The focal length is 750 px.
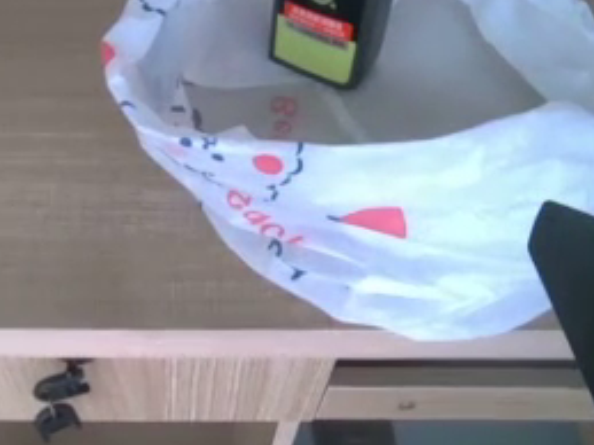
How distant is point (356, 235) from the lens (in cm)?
31.6

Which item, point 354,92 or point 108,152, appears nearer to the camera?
point 108,152

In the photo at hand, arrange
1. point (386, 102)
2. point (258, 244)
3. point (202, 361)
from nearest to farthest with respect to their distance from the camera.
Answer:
1. point (258, 244)
2. point (202, 361)
3. point (386, 102)

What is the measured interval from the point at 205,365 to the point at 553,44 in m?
0.273

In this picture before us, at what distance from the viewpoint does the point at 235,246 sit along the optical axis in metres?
0.384

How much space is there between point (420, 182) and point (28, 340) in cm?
20.2

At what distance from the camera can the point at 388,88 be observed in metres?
0.487

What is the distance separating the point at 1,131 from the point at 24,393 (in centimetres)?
15.6

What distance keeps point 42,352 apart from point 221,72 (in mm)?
207

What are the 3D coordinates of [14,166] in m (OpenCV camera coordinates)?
(-0.160, -0.032, 0.412)

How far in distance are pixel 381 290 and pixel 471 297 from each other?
3.9 cm

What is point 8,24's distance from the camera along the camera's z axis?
48.5 cm

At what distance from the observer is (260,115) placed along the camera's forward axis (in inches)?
18.10

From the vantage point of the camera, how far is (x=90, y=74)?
467 millimetres

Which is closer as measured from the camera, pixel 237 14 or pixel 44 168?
pixel 44 168

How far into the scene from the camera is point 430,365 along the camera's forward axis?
482 millimetres

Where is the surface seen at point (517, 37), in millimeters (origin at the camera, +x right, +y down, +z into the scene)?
(129, -109, 490)

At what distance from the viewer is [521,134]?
30.3 cm

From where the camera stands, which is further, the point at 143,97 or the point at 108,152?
the point at 108,152

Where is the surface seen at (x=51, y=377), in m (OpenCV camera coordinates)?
(-0.135, 0.087, 0.398)

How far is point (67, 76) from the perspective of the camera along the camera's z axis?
462 millimetres

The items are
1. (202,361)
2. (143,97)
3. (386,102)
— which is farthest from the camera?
(386,102)

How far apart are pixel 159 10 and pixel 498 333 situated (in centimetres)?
21.8
